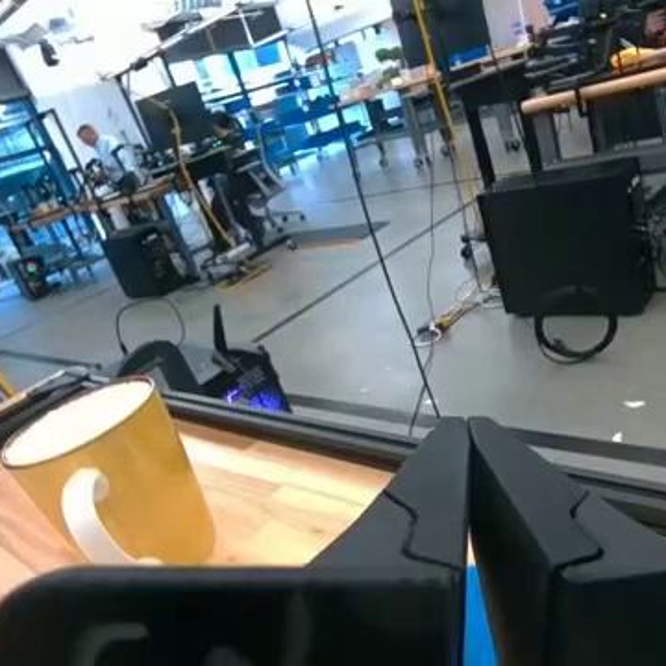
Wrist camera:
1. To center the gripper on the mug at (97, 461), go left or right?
Left.
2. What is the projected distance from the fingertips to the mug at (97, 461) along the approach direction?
7.8 in more.
